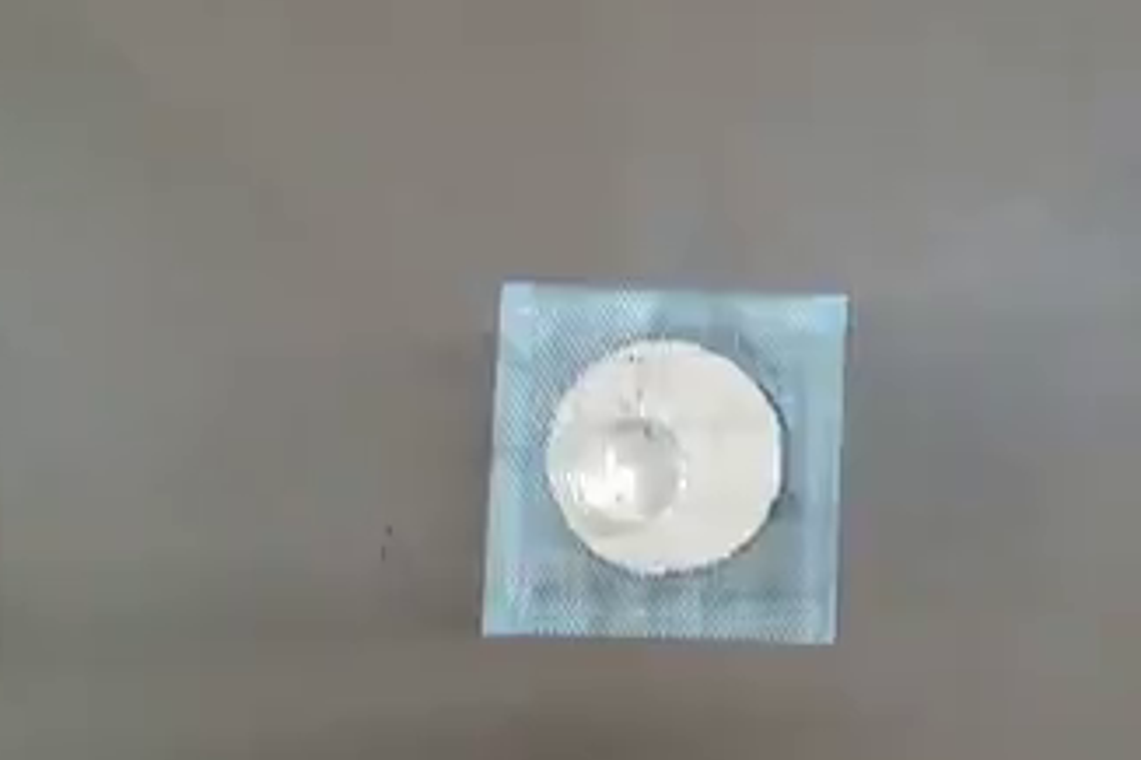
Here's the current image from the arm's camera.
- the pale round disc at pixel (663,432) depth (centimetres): 47.8
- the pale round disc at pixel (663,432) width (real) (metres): 0.083
